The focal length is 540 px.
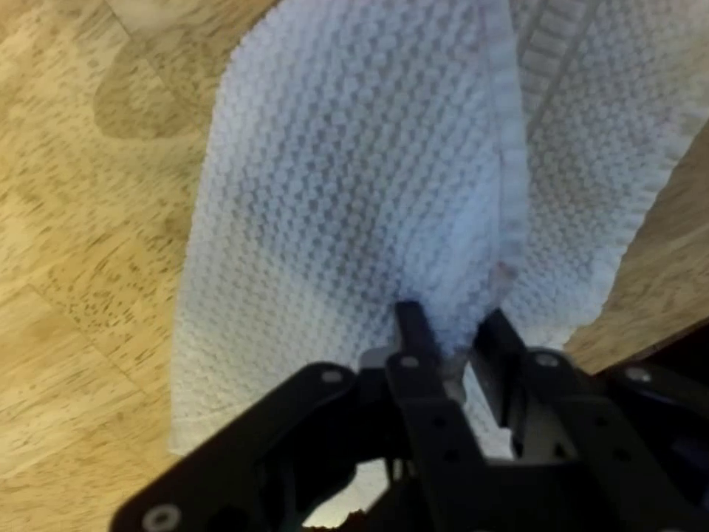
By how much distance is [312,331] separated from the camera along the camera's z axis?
167 millimetres

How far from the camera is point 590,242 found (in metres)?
0.179

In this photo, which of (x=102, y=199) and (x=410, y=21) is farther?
(x=102, y=199)

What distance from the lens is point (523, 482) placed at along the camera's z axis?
90mm

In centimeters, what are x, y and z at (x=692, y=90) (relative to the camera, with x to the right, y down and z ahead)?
(10.1, -5.2, 16.3)

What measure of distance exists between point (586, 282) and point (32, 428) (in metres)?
0.220

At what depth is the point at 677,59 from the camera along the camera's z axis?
158 mm

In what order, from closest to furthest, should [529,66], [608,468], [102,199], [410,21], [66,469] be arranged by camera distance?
[608,468]
[410,21]
[529,66]
[102,199]
[66,469]

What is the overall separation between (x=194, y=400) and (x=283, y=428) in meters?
0.099

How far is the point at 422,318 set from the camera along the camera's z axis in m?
0.153

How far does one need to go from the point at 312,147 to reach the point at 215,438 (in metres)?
0.077

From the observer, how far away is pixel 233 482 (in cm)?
8.8

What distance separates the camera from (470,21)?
12.5 cm

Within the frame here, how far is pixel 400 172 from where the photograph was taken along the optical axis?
14.1cm

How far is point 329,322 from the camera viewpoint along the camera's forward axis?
163mm

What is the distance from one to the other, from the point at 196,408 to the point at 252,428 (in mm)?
99

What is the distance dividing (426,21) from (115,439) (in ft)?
0.657

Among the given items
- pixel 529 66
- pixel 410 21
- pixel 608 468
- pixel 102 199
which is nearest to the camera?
pixel 608 468

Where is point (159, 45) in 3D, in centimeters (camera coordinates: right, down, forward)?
(-5.8, -6.6, 16.3)

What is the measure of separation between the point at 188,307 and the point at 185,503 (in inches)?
3.74

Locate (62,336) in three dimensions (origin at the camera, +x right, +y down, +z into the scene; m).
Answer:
(-0.109, 0.026, 0.202)

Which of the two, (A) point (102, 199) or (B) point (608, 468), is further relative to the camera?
(A) point (102, 199)

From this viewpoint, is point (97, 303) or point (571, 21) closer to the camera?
point (571, 21)
